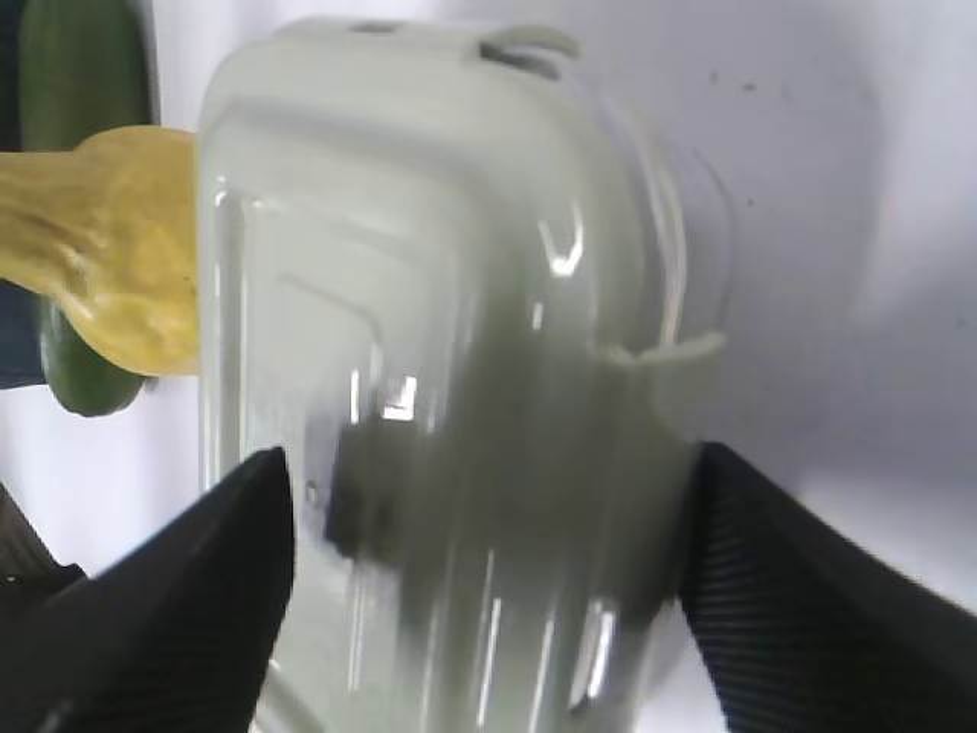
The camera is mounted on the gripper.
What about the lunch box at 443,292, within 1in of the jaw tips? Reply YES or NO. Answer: NO
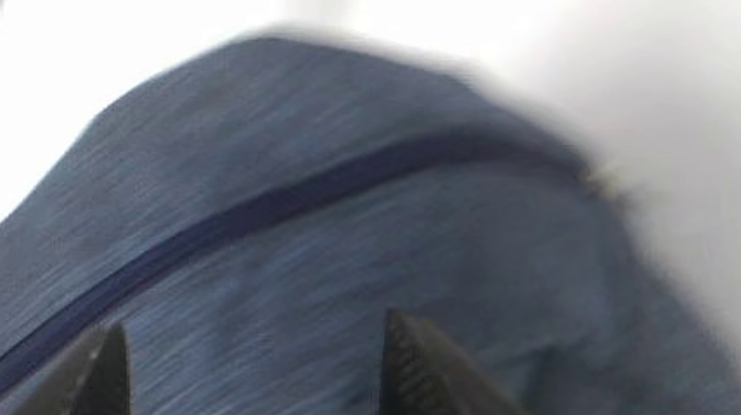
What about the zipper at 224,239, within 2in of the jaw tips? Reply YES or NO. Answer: NO
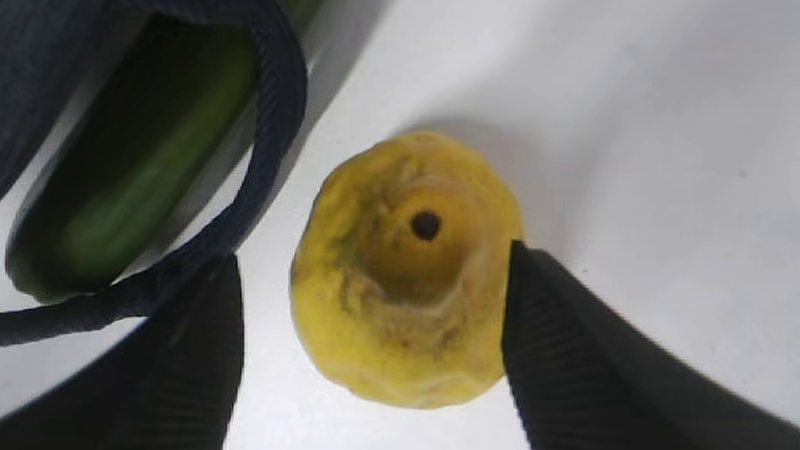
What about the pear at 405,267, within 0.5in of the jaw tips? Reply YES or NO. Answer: NO
